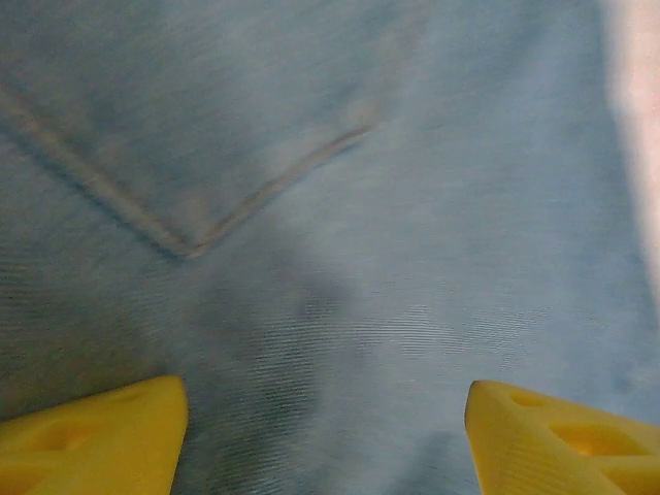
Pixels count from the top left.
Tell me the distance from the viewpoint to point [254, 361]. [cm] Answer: 10.1
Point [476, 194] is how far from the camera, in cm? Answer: 15.7
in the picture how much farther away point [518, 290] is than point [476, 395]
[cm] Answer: 9.7
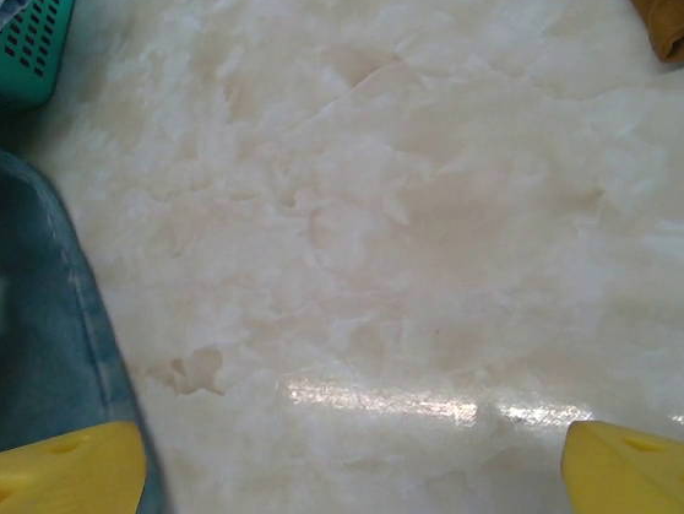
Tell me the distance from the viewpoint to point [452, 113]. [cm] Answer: 23.8
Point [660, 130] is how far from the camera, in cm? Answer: 19.1
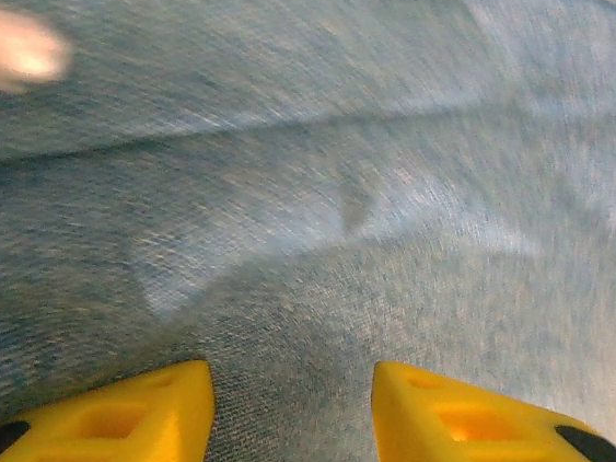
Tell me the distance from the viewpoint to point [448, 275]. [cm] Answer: 12.2
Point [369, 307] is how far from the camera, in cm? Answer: 10.5
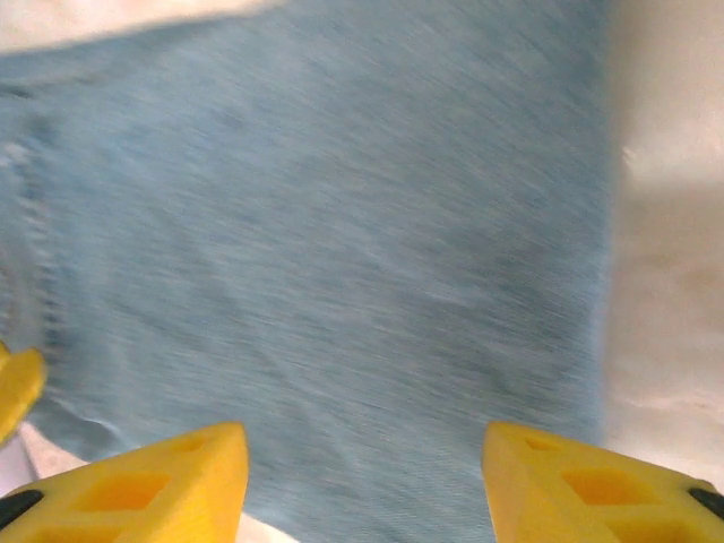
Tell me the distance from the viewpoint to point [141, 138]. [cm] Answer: 21.8
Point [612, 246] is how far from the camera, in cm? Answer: 12.1
